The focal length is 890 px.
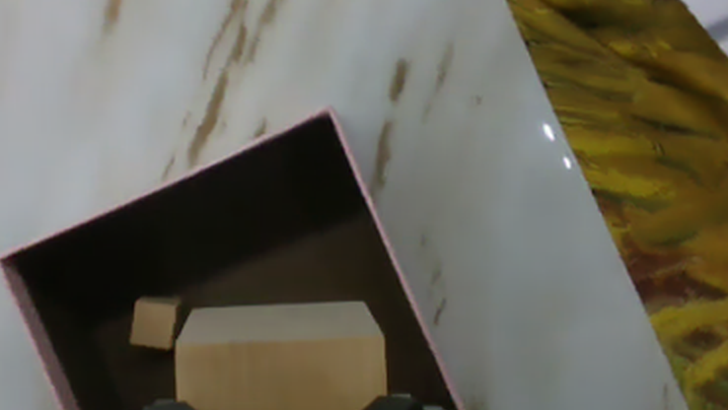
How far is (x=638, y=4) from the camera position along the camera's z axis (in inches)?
15.79

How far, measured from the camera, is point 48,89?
40.5 centimetres

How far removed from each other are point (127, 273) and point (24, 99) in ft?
0.309

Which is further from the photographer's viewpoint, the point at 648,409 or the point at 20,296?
the point at 648,409

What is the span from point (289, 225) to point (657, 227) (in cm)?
16.8

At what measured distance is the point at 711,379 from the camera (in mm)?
422

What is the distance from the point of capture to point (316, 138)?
39.9 centimetres

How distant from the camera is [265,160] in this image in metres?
0.406

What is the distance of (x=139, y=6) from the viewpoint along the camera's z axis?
405mm

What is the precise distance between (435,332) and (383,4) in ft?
0.501

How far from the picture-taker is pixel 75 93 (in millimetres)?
405

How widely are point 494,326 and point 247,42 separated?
0.569 feet

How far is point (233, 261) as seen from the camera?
0.409 metres

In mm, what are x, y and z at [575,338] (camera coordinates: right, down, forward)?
(96, 60, 419)

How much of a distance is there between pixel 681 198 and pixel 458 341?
120 millimetres

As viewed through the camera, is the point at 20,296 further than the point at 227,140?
No

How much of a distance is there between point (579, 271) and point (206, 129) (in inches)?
7.21

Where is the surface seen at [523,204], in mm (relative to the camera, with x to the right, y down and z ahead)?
(73, -1, 416)

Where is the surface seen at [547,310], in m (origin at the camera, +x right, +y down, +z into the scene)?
(0.083, 0.048, 0.418)

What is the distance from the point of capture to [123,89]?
40.6cm
